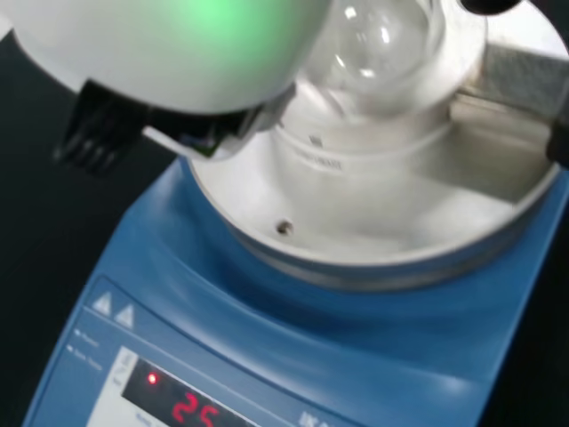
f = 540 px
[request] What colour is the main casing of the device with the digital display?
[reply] The casing is blue.
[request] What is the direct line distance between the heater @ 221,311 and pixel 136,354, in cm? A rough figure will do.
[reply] 4 cm
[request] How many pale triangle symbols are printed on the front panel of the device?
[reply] There are two triangle symbols.
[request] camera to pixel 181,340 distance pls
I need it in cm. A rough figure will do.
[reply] 21 cm
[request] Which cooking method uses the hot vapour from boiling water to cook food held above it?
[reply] Steaming
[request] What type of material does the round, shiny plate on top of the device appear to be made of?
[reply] Metal
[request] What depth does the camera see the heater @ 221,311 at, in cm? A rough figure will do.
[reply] 20 cm
